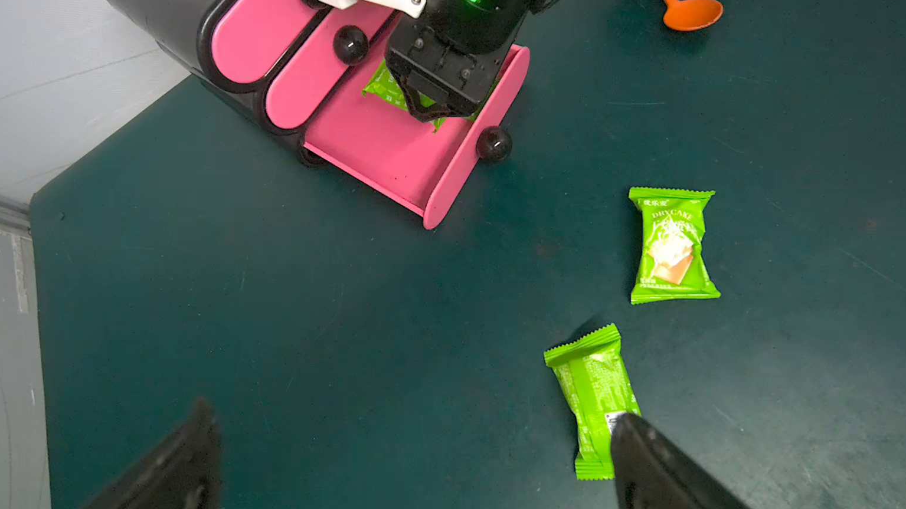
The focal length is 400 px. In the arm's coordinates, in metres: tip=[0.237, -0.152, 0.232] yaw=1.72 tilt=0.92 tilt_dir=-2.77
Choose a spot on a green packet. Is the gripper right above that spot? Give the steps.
Green packet: at (586, 363)
Going straight down, the gripper lands at: (505, 412)
Offset right in the image ≈ 0.058 m
Offset up in the image ≈ 0.029 m
Image right, in the arm's axes = (cos(yaw), sin(yaw)) = (cos(1.72), sin(1.72)) = (-0.149, 0.989)
Image up, in the arm's axes = (-sin(yaw), cos(yaw)) = (-0.989, -0.149)
Move = offset right × image right + offset up × image up = 0.058 × (-0.149, 0.989) + 0.029 × (-0.989, -0.149) = (-0.037, 0.053) m
New position = tip + move = (0.237, -0.152) + (-0.037, 0.053) = (0.200, -0.099) m
Distance to move = √((-0.037)² + 0.053²) = 0.065 m
Lined up (within 0.02 m)? 0.065 ≥ 0.02, so no
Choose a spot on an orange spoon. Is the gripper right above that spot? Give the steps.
Orange spoon: at (696, 13)
Going straight down, the gripper lands at: (505, 412)
Offset right in the image ≈ 0.196 m
Offset up in the image ≈ 0.298 m
Image right, in the arm's axes = (cos(yaw), sin(yaw)) = (cos(1.72), sin(1.72)) = (-0.149, 0.989)
Image up, in the arm's axes = (-sin(yaw), cos(yaw)) = (-0.989, -0.149)
Move = offset right × image right + offset up × image up = 0.196 × (-0.149, 0.989) + 0.298 × (-0.989, -0.149) = (-0.324, 0.149) m
New position = tip + move = (0.237, -0.152) + (-0.324, 0.149) = (-0.087, -0.003) m
Distance to move = √((-0.324)² + 0.149²) = 0.357 m
Lined up (within 0.02 m)? 0.357 ≥ 0.02, so no
